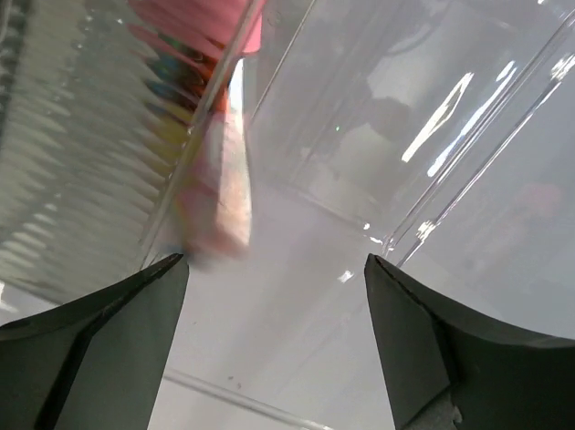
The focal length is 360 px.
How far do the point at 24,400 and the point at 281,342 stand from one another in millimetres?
297

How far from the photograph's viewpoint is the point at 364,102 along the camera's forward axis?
0.24m

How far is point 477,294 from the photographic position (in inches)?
12.25

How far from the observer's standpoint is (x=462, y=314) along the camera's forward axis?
8.5cm

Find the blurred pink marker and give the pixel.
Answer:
(216, 192)

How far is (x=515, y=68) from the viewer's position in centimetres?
22.1

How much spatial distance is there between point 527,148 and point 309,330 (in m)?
0.23

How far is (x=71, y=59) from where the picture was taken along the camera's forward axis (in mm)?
92

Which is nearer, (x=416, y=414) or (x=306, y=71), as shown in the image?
(x=416, y=414)

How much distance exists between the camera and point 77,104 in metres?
0.10

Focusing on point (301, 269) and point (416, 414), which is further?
point (301, 269)

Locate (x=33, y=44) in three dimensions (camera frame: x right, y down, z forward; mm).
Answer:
(-63, -42, 88)

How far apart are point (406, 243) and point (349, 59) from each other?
0.464 feet

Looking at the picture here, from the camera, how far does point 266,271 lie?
0.996 ft

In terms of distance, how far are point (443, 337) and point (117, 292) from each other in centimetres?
8.3

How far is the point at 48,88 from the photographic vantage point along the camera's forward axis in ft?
0.31

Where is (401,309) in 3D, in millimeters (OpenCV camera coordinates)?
(33, 27, 102)
